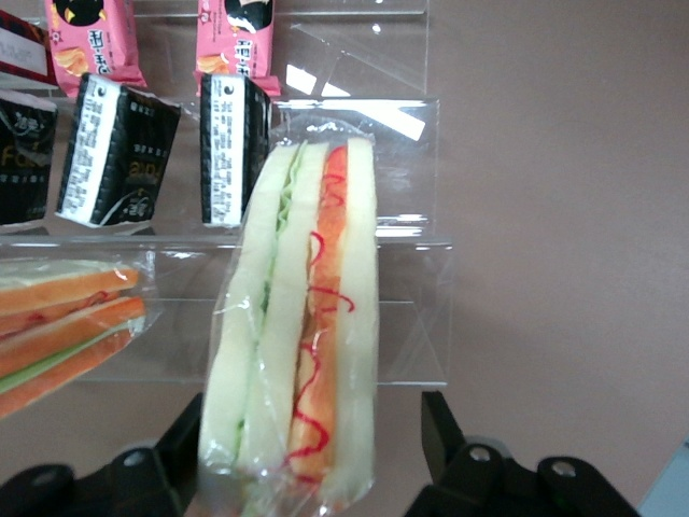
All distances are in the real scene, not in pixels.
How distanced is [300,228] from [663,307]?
356 millimetres

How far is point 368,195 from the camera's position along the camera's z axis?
16.8cm

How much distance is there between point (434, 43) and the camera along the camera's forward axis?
327mm

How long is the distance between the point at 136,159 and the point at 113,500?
181 millimetres

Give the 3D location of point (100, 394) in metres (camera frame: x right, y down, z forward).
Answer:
(-0.232, 0.127, 0.383)

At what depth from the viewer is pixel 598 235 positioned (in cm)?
34.8

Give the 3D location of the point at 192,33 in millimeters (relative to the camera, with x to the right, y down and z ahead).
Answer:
(-126, -180, 329)

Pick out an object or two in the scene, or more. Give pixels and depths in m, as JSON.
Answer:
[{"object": "sandwich", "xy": [292, 324], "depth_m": 0.136}]

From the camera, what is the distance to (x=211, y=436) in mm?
116

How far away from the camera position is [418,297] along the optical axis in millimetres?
361

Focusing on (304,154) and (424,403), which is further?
(304,154)

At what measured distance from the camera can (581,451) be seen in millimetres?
380

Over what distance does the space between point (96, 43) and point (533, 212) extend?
346 mm

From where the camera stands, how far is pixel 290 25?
32.7 centimetres

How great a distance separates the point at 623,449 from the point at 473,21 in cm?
39.9

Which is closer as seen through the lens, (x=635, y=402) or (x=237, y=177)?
(x=237, y=177)

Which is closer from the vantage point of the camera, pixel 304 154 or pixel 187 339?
pixel 304 154

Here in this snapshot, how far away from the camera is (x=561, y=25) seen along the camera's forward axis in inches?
12.69
